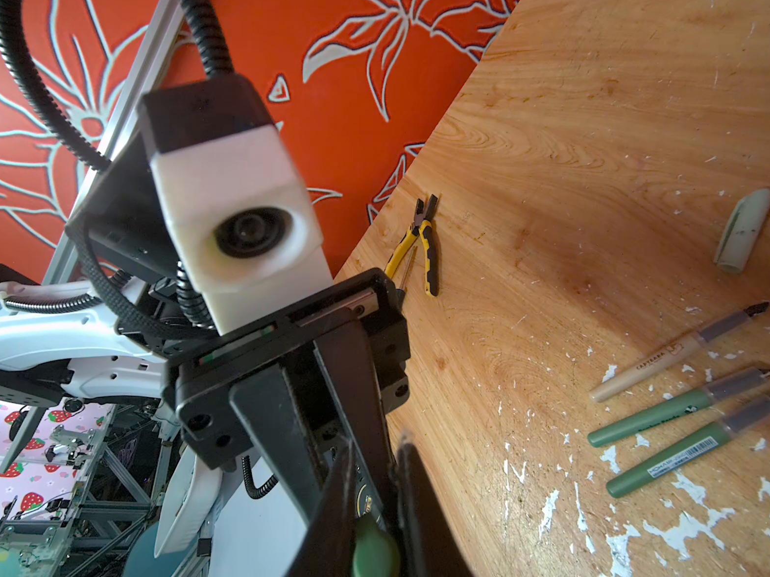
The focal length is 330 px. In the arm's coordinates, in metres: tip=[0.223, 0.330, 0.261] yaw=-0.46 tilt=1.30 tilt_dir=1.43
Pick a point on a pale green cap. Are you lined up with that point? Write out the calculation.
Pale green cap: pixel (745, 228)
Spot straight below the gripper: (646, 517)
Gap right in the picture ≈ 0.134 m
Gap up in the picture ≈ 0.147 m
Picture right, in the arm's axes = (cos(yaw), sin(yaw)) = (cos(-0.46), sin(-0.46)) = (0.896, -0.444)
Picture up, in the arm's axes = (-sin(yaw), cos(yaw)) = (0.444, 0.896)
Move = gap right · picture right + gap up · picture up = 0.134 · (0.896, -0.444) + 0.147 · (0.444, 0.896) = (0.185, 0.072) m
New position = tip + move = (0.223, 0.330) + (0.185, 0.072) = (0.408, 0.402) m
Length of the move = √(0.185² + 0.072²) = 0.199 m
Lined up (within 0.02 m)? 0.199 ≥ 0.02, so no
